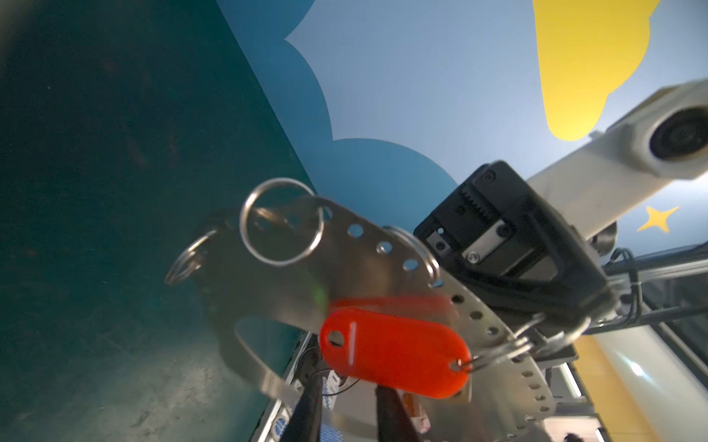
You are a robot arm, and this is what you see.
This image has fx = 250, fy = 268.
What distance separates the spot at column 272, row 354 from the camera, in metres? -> approx. 0.362 m
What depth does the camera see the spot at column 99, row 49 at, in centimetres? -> approx. 29.3 cm
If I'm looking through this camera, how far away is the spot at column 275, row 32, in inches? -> approx. 21.5 in
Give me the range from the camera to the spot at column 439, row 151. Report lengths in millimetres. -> approx. 588 mm
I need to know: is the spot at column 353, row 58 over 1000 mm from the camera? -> no
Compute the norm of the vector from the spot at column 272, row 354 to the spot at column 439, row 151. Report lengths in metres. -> approx. 0.514 m
